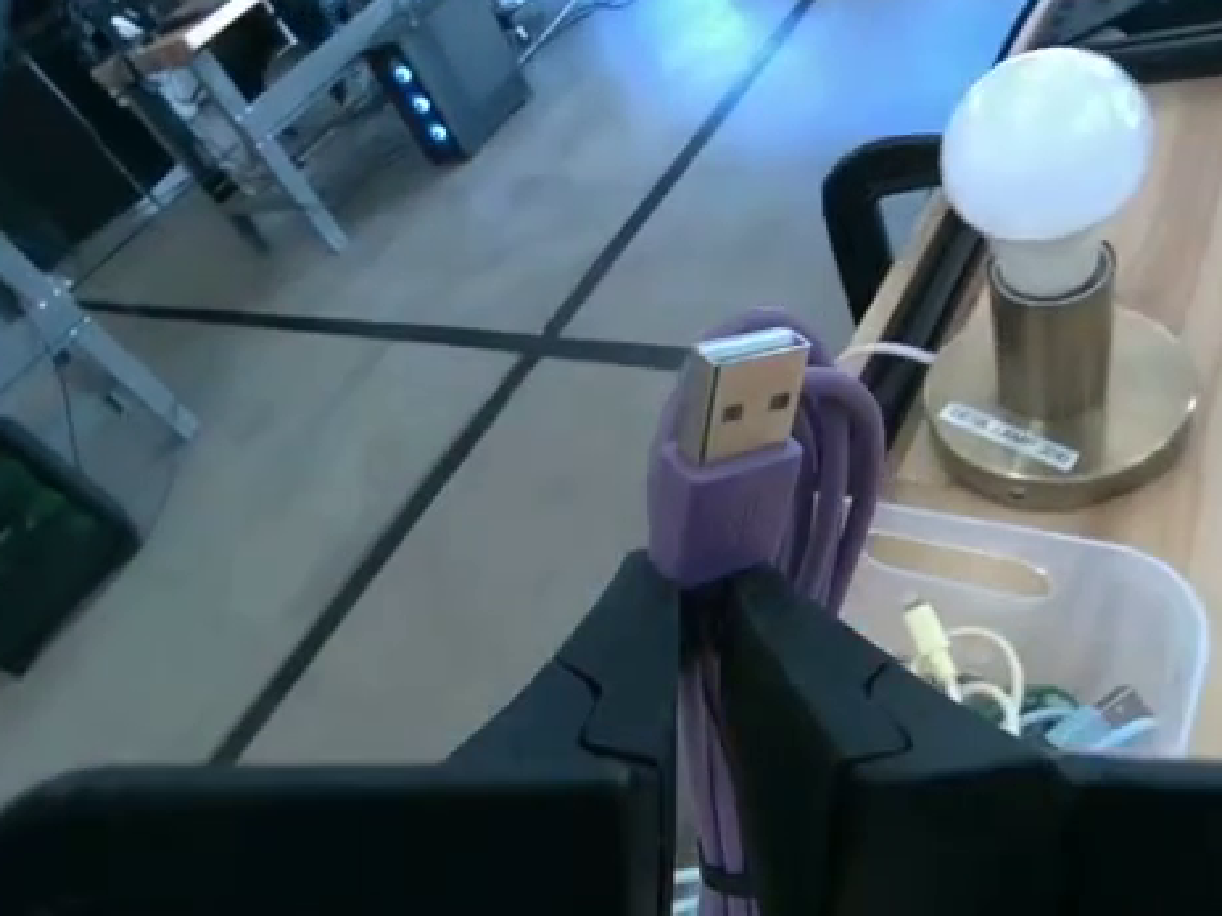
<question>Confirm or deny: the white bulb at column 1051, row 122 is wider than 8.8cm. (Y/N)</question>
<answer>N</answer>
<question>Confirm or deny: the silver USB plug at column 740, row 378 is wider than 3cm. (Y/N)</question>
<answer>N</answer>
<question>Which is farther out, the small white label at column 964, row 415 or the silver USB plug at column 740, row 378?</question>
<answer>The small white label</answer>
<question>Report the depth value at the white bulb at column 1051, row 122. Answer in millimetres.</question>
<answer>Approx. 246mm</answer>
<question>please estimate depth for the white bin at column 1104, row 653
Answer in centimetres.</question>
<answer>Approx. 26.6cm</answer>
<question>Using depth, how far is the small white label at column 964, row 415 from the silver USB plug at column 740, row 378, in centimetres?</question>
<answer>Approx. 28.3cm</answer>
